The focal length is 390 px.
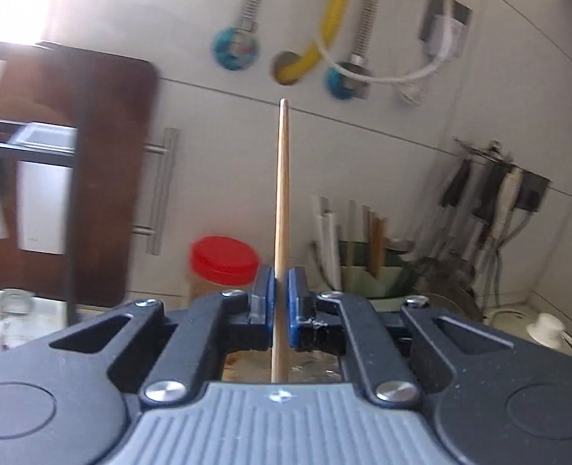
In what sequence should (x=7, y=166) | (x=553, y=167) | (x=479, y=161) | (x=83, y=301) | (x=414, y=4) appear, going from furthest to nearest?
(x=553, y=167) > (x=479, y=161) > (x=414, y=4) > (x=83, y=301) > (x=7, y=166)

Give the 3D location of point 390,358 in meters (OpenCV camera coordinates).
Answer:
(0.020, 0.025, 0.072)

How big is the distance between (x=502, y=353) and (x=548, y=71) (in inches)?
33.36

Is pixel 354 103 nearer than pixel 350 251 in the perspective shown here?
Yes

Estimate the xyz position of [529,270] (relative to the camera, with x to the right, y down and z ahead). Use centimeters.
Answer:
(67.2, 12.3, 93.2)

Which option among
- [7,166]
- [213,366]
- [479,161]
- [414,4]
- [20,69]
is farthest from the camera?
[479,161]

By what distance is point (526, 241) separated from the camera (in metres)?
0.863

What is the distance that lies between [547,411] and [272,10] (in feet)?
1.607

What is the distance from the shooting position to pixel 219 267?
470 mm

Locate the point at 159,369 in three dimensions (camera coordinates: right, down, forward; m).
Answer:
(-0.024, 0.027, 0.069)

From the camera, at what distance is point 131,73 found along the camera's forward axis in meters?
0.391

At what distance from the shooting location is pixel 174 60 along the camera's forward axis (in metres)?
0.420

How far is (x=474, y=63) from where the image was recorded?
568mm

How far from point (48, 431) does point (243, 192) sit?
49.3 centimetres

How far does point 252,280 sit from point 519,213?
0.657 m

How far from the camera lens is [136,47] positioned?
0.396 metres

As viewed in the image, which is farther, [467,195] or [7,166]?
[467,195]

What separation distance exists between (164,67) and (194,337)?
0.422 m

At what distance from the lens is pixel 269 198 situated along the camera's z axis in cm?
55.1

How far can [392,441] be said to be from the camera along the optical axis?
5.2cm

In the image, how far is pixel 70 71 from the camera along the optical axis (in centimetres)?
35.9

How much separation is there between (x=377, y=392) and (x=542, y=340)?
1.640 ft

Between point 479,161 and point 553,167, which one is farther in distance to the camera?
point 553,167
